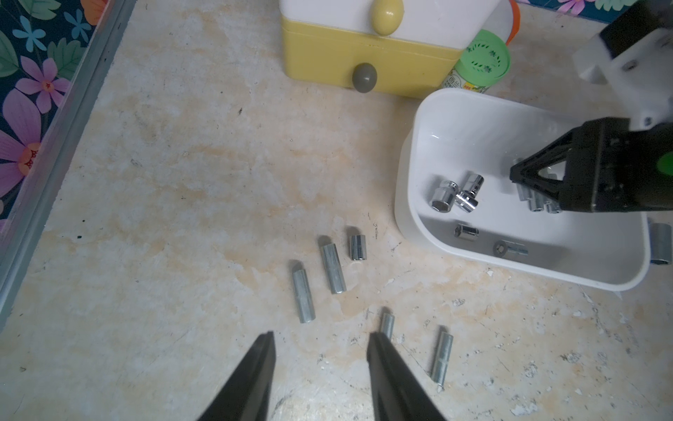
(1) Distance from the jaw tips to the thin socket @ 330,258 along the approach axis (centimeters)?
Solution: 13.8 cm.
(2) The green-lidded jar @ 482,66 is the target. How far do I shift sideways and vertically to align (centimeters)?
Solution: Right 18.3 cm and up 10.6 cm.
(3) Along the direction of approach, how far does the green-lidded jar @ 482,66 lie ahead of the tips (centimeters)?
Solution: 25.7 cm.
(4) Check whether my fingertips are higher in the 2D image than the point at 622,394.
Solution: Yes.
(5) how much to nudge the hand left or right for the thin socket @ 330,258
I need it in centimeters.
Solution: Right 0.4 cm.
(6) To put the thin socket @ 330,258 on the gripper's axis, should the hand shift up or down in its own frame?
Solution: Down.
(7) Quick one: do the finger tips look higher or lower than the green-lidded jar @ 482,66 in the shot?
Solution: Lower.
